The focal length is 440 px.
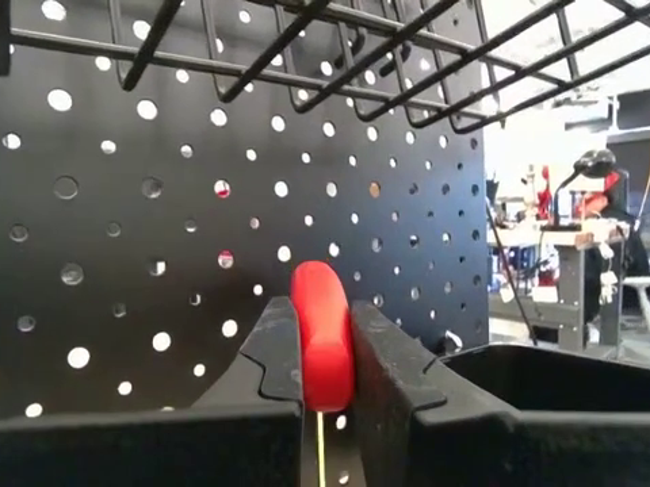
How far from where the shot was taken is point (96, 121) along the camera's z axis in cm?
15.9

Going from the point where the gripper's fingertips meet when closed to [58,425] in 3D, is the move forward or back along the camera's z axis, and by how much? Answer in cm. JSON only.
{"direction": "back", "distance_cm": 7.7}

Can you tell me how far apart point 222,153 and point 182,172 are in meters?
0.02

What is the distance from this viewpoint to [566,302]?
5.876 feet

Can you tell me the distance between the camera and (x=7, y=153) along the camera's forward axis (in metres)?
0.14

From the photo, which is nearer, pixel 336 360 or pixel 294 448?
pixel 294 448

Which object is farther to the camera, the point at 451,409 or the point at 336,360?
the point at 336,360

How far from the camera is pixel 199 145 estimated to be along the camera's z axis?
190 millimetres

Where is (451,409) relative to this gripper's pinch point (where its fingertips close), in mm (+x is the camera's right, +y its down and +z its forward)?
(14, 2, -51)

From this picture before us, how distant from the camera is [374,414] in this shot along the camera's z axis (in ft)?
0.25

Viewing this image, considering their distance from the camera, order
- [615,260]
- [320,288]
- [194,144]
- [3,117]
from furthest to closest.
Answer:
[615,260], [194,144], [3,117], [320,288]

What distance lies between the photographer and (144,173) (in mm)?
171

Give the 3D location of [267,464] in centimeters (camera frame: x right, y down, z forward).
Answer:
(-0.5, 1.8, 3.6)

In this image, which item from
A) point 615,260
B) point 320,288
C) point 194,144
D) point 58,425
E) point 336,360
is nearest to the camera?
point 58,425

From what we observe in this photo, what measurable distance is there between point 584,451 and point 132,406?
0.16 metres

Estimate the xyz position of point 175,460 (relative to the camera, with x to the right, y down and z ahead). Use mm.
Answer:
(-12, 18, 35)

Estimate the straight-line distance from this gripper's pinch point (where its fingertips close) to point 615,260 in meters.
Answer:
2.37

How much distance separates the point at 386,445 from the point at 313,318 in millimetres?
31

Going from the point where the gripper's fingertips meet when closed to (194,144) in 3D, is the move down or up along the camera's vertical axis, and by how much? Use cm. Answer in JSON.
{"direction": "up", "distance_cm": 6.3}

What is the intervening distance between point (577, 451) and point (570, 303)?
2.00 meters

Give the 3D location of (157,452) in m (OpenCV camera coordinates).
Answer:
(-0.014, 0.017, 0.034)

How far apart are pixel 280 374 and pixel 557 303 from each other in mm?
1980

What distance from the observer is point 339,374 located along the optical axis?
8.5 cm

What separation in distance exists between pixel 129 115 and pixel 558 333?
6.622 feet

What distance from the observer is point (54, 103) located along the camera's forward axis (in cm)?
14.9

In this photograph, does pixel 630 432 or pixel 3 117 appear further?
pixel 3 117

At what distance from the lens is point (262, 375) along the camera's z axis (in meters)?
0.07
